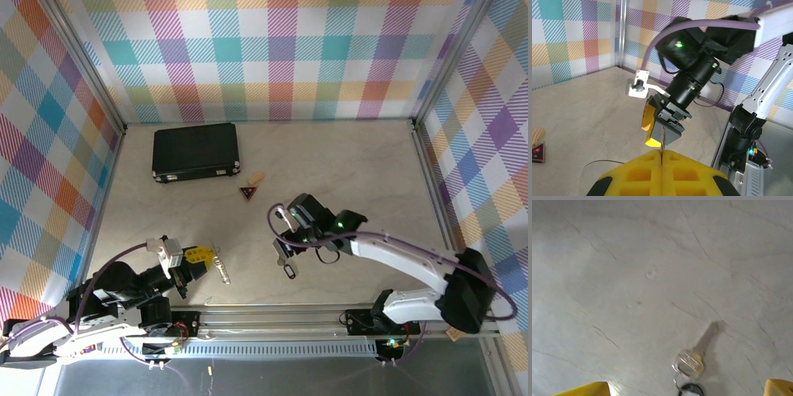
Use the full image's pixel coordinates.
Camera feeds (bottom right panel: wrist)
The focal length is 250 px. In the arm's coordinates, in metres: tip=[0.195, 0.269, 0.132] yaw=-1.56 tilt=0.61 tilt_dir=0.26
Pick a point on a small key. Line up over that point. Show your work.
Small key: at (697, 351)
Going straight down, the gripper lands at: (710, 359)
Offset right in the picture ~ -0.012 m
Offset up in the picture ~ 0.006 m
Picture right, in the arm's axes = (cos(yaw), sin(yaw)) = (cos(-1.56), sin(-1.56)) = (0.011, -1.000)
Picture up, in the arm's axes = (-sin(yaw), cos(yaw)) = (1.000, 0.011)
Move = offset right * picture right + offset up * picture up = -0.012 * (0.011, -1.000) + 0.006 * (1.000, 0.011) = (0.006, 0.012) m
Target = tip + move = (0.195, 0.269) + (0.006, 0.012) = (0.201, 0.281) m
Distance to move = sqrt(0.006**2 + 0.012**2) = 0.013 m
Lined up before moving (within 0.02 m)? 0.013 < 0.02, so yes
